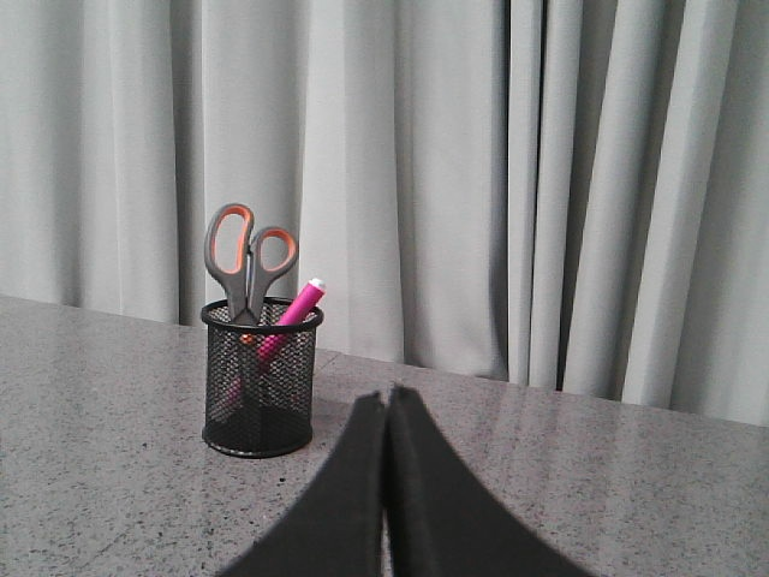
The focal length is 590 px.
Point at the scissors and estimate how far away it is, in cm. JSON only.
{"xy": [246, 281], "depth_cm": 49.1}
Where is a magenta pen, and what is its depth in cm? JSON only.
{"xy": [314, 291], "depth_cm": 46.4}
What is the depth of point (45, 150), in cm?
74.0
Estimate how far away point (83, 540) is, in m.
0.32
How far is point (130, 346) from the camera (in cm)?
62.8
